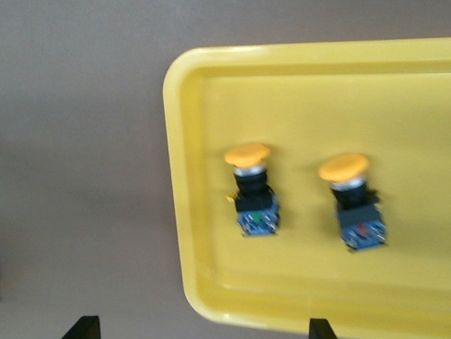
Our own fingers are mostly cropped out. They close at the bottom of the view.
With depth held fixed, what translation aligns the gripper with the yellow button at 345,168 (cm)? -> right by 10.1 and up by 6.9
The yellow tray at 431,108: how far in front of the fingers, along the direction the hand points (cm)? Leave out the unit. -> 12.6
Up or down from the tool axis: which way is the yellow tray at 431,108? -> up
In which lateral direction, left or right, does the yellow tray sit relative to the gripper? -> right
